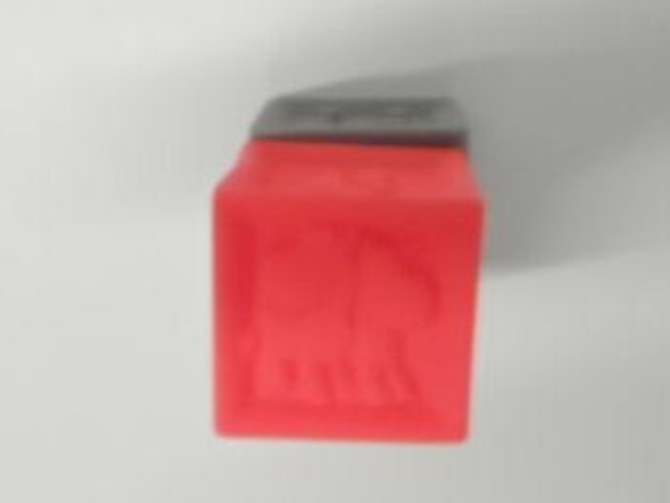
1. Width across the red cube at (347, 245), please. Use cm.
5.2 cm
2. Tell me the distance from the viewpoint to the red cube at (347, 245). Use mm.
194 mm
